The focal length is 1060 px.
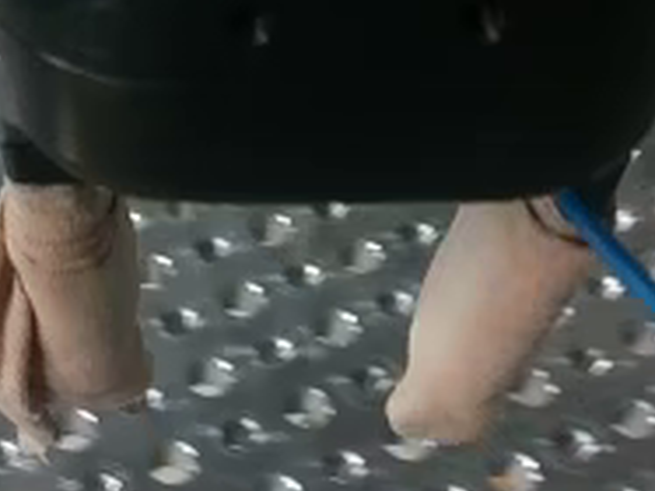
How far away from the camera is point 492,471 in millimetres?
202

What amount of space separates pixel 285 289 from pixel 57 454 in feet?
0.193

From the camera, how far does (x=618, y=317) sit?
8.98 inches

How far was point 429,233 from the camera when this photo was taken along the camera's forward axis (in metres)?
0.236

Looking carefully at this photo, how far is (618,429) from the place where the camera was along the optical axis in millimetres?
211

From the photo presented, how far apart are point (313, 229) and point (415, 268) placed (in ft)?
0.076

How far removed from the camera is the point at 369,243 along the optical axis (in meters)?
0.232

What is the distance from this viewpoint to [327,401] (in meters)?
0.206

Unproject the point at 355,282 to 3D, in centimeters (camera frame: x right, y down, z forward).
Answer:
(0.6, 0.8, 22.5)

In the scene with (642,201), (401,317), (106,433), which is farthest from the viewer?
(642,201)

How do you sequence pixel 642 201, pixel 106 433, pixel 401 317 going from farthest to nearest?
pixel 642 201 > pixel 401 317 > pixel 106 433

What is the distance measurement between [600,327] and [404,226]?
1.81 inches

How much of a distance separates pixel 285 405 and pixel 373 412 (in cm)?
1.7

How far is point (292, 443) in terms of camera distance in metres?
0.199

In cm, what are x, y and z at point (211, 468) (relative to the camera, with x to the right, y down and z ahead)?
(-2.1, 4.1, 19.3)

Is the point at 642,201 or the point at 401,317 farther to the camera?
the point at 642,201

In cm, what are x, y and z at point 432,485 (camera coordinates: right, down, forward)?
(1.9, 4.4, 19.8)

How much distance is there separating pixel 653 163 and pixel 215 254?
106mm

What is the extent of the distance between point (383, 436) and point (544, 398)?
34mm

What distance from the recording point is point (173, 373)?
0.205 meters

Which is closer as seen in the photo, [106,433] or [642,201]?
[106,433]

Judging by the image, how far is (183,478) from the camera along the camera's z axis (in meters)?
0.191
